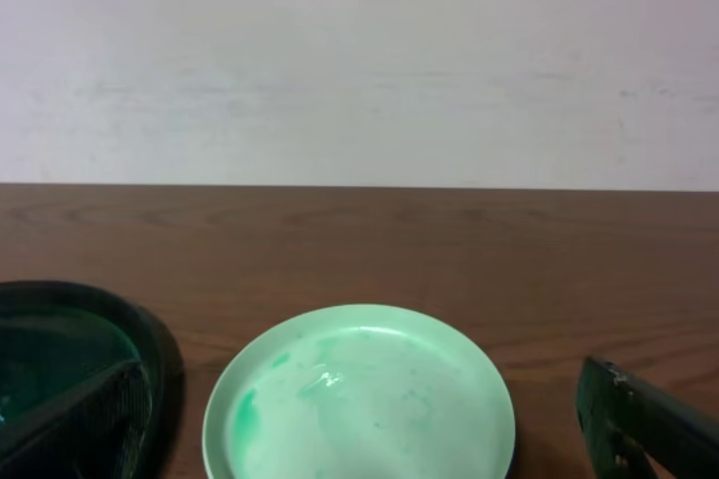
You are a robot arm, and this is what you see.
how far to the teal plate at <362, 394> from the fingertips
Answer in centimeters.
21.0 centimeters

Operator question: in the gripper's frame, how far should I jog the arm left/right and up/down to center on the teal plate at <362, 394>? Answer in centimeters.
0.5 centimeters right, 14.7 centimeters down

